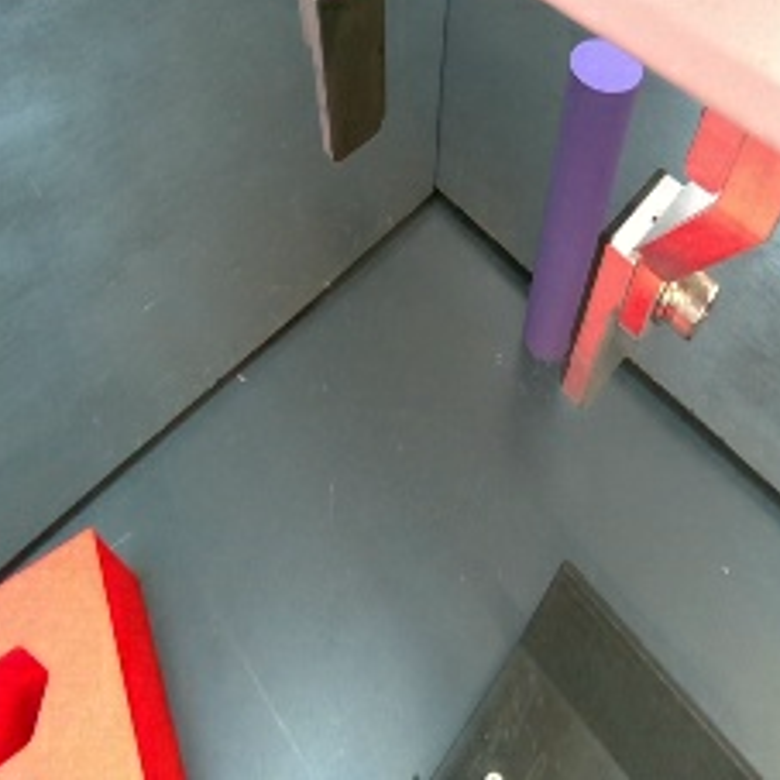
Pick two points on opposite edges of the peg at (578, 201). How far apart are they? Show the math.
True span ≈ 2.9 cm
Edge pixels: (549, 196), (606, 206)
Span in the image = sqrt((606 - 549)^2 + (206 - 196)^2) = 58 px
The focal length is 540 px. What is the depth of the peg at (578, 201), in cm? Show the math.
Depth = focal length * true span / span in the image = 540 * 2.9 / 58 = 27.0 cm
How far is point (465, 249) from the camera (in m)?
0.397
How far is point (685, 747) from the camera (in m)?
0.225
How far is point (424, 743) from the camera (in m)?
0.251
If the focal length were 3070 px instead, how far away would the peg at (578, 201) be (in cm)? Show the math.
Depth = focal length * true span / span in the image = 3070 * 2.9 / 58 = 153.5 cm
